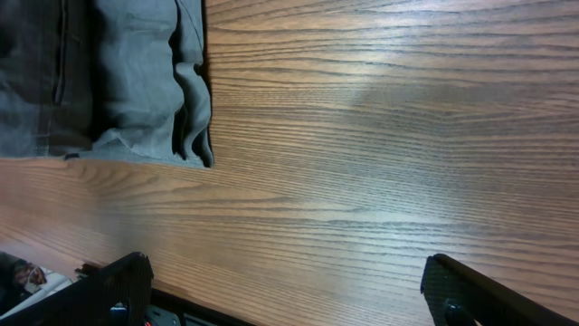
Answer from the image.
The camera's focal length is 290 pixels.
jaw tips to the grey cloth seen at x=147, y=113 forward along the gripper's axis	24.4 cm
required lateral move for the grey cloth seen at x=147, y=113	left
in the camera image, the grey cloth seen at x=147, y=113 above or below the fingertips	above
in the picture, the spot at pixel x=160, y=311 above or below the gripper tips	below
